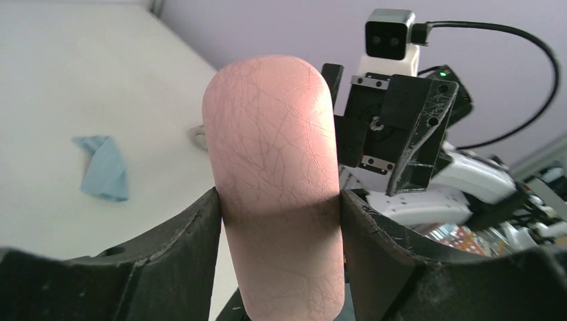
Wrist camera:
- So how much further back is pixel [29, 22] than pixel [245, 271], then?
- 0.416m
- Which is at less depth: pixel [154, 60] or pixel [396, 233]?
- pixel [396, 233]
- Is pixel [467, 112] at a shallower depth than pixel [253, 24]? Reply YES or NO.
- YES
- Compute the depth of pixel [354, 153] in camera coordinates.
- 0.298m
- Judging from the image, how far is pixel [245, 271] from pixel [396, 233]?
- 0.082m
